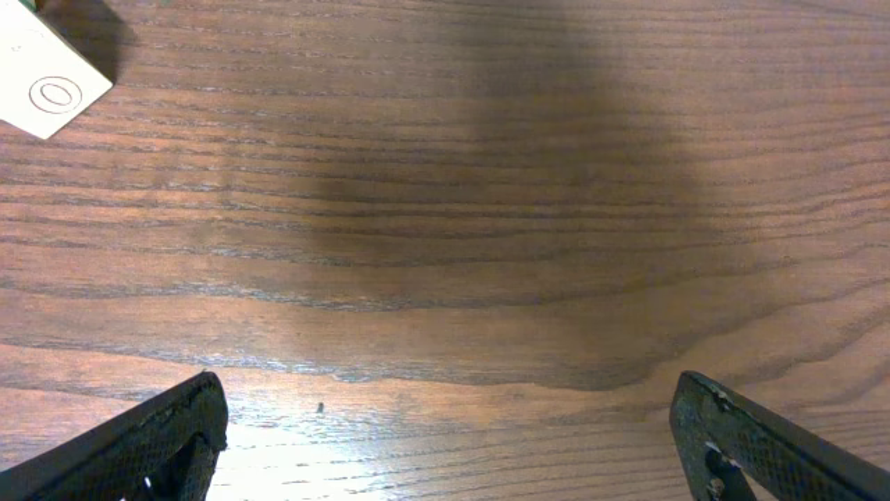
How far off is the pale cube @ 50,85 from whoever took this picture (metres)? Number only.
0.149
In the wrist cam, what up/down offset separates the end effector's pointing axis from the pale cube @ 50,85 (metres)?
up: 0.059
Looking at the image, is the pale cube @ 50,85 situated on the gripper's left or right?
left
